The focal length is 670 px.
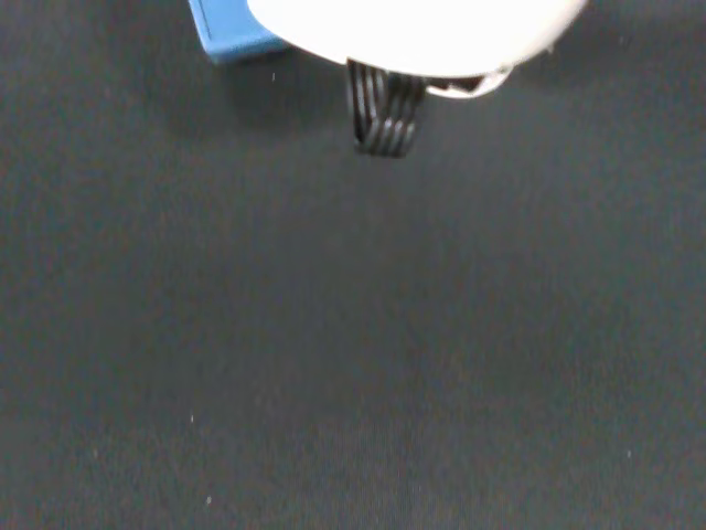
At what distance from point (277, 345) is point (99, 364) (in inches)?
2.73

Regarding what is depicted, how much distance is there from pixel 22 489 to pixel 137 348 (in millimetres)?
65

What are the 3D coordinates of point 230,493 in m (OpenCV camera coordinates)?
(-0.047, 0.085, 0.253)

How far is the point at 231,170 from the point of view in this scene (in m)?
0.286

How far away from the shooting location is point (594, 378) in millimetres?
262

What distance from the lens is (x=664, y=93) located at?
0.292 m

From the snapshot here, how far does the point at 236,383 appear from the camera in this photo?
0.263 metres

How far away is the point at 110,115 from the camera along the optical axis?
0.958 feet

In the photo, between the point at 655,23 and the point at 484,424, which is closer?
the point at 484,424

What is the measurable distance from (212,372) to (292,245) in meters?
0.060

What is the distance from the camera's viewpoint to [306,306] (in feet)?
0.887

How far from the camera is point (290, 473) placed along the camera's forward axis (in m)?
0.254

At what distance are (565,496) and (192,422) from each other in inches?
5.61

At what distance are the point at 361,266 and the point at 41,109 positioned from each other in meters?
0.154

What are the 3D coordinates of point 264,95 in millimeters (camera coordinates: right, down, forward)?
(-40, -74, 293)

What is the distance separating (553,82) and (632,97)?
0.034 metres

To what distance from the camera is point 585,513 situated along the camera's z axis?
25.0 centimetres

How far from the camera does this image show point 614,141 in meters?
0.287

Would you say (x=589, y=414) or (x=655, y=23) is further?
(x=655, y=23)

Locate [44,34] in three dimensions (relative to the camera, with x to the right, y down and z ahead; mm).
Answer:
(-138, -102, 300)
